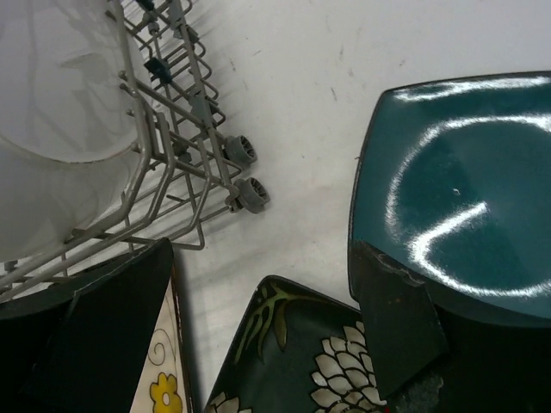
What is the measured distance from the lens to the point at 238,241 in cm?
33.1

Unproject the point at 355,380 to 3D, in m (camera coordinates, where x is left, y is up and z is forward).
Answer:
(-0.059, -0.127, 0.250)

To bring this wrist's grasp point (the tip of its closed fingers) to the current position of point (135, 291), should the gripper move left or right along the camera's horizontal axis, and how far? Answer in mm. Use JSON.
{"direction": "left", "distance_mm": 41}

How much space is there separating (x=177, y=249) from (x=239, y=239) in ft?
0.26

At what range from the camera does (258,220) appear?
32.6cm

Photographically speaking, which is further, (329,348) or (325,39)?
(325,39)

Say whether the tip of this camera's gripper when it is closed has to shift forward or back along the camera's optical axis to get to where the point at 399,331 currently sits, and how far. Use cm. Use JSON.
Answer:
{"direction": "back", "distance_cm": 5.4}

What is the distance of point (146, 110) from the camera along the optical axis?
7.92 inches

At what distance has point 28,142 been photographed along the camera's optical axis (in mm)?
154

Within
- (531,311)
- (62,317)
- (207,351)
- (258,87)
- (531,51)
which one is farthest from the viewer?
(258,87)

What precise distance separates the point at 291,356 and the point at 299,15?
1.101ft

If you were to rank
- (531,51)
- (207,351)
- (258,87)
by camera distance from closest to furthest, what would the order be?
(531,51) < (207,351) < (258,87)

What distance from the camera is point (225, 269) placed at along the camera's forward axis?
13.04 inches

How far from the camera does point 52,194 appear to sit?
170 mm

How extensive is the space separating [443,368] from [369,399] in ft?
0.67

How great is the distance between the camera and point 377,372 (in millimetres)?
117

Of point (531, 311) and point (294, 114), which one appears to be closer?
point (531, 311)

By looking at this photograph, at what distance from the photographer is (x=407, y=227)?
0.25 m

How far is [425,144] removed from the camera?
0.835 feet

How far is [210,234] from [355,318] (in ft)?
0.56

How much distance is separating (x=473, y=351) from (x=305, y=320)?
0.22m

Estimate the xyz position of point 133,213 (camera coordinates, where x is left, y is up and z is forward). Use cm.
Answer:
(16.6, -0.3, 39.3)

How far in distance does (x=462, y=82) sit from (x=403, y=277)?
0.690 feet

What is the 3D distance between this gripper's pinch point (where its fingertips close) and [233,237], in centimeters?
18.9

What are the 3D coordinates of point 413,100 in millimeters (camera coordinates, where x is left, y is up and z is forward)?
(-106, 86, 258)

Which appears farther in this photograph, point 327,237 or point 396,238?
point 327,237

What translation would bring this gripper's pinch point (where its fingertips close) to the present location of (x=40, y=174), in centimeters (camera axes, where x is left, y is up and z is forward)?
(10.7, 3.5, 1.1)
